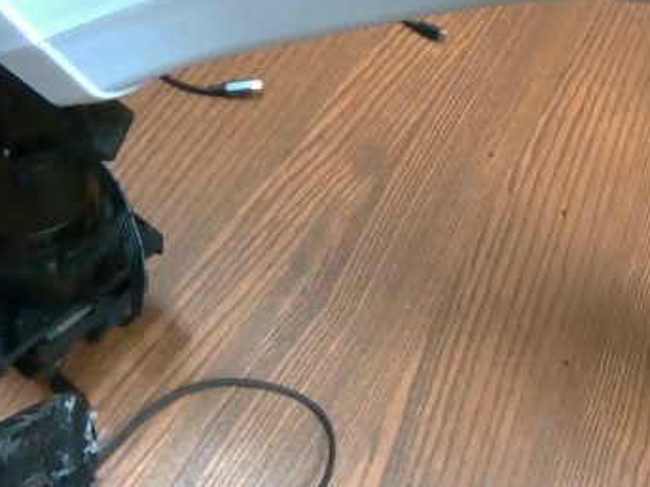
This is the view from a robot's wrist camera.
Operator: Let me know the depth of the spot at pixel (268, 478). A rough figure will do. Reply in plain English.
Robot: Somewhere near 385 millimetres.
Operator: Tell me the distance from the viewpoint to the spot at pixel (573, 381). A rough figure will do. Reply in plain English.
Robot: 424 millimetres, roughly.
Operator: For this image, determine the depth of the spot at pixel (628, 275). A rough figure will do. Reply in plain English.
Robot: About 467 millimetres.
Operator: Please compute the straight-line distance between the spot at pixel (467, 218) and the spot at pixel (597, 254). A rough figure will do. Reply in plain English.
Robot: About 111 millimetres, straight-line.
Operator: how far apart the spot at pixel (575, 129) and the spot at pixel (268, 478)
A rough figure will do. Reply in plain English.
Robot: Around 386 millimetres.
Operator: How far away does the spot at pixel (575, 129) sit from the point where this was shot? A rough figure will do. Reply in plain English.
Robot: Roughly 532 millimetres from the viewpoint.
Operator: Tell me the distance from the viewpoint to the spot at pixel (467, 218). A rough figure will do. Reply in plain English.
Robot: I'd estimate 479 millimetres.
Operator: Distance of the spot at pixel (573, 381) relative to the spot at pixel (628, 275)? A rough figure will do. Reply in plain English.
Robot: I get 106 millimetres.
